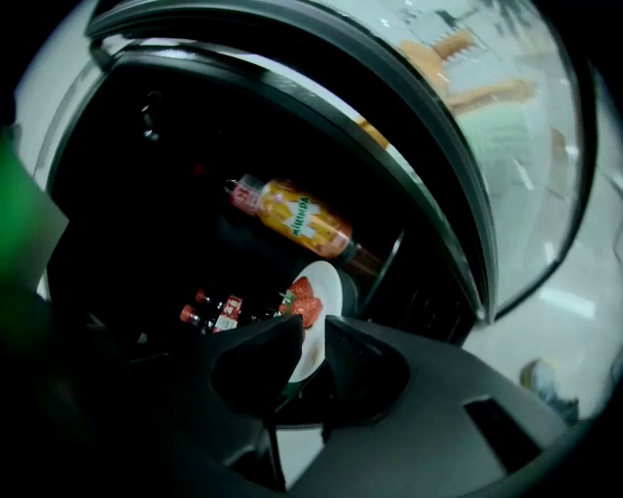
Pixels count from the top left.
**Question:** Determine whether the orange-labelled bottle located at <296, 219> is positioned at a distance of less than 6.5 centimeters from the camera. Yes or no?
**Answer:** No

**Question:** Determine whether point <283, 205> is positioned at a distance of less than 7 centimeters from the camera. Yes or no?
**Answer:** No

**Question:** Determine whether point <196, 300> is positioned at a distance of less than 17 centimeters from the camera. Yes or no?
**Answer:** No

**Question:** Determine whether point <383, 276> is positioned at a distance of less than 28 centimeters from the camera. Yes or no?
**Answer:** Yes

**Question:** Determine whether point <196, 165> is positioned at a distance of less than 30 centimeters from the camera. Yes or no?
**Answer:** Yes

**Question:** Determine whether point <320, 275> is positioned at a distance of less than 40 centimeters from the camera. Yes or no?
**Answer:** Yes

